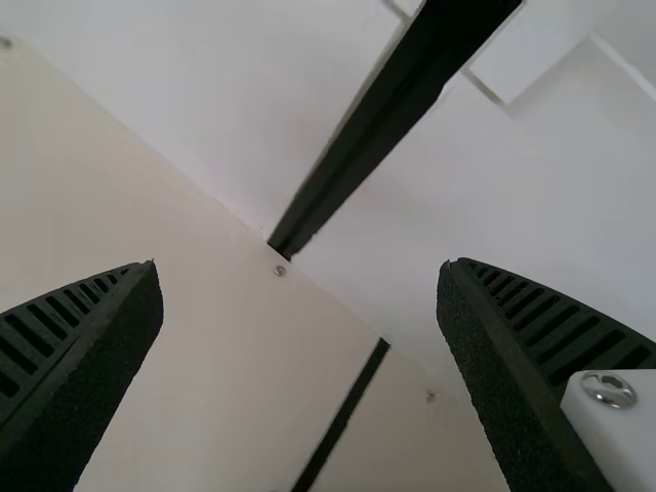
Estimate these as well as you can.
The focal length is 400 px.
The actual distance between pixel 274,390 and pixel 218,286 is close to fourteen centimetres.
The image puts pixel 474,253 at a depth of thirty-three centimetres.
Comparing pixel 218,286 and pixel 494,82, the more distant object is pixel 218,286.
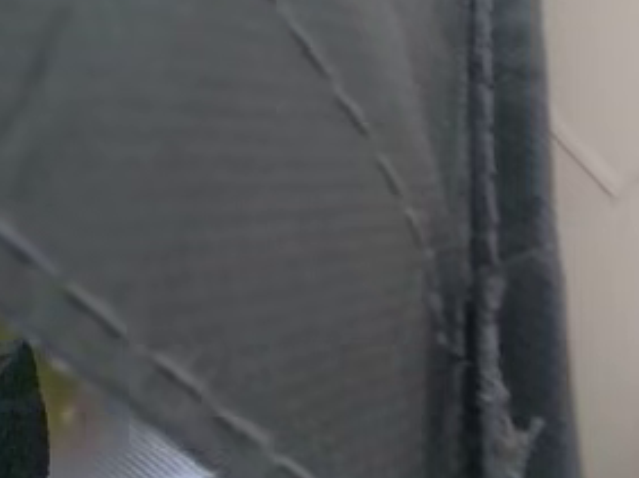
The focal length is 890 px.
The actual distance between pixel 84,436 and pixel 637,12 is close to fifteen centimetres.
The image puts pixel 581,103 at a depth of seventeen centimetres.
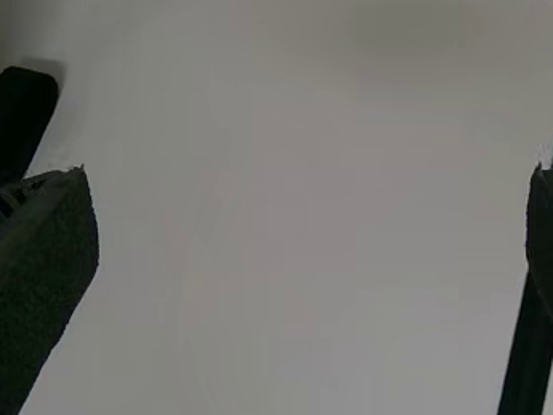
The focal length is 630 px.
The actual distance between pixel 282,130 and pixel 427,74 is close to eight centimetres.
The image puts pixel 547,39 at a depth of twenty-eight centimetres.
